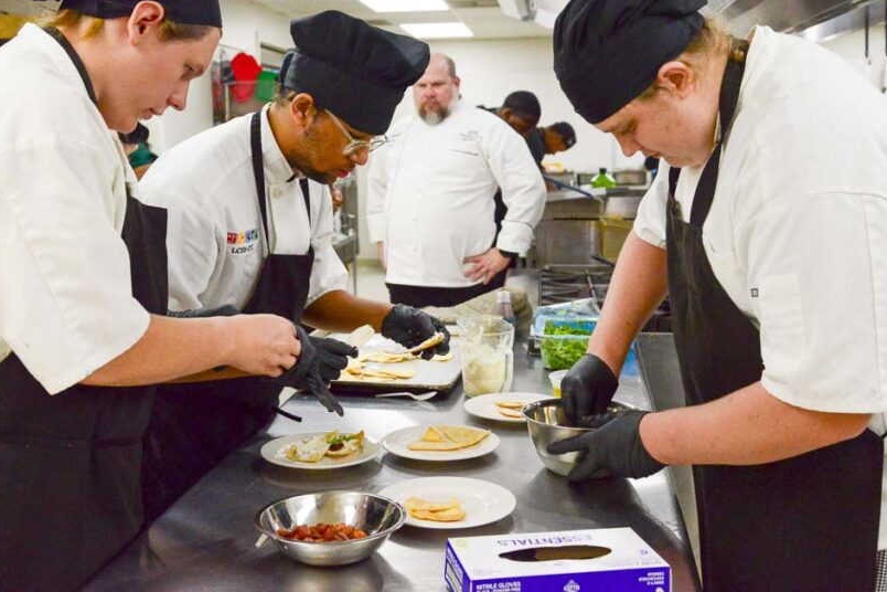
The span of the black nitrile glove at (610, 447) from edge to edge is 0.3 feet.
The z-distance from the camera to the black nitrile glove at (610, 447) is 6.7 feet.
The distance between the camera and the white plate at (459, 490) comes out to 6.9 feet.
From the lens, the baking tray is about 8.9 feet away.
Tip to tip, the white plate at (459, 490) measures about 0.7 feet.
